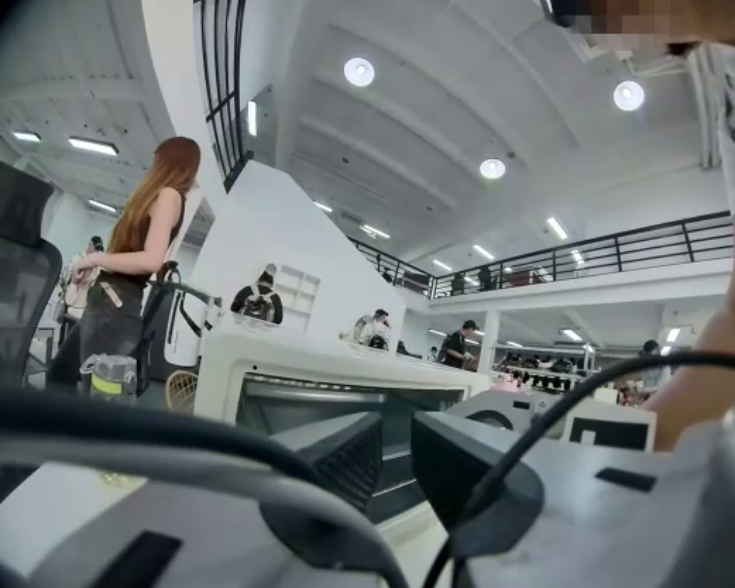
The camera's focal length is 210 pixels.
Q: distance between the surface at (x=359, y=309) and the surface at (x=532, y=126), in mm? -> 5168mm
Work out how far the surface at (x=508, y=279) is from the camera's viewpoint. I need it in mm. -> 4185mm
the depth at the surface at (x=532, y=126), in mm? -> 2900mm
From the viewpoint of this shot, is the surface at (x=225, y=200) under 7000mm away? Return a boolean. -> True
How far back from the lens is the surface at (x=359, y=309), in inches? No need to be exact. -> 158in
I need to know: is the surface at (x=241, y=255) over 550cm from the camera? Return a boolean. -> False
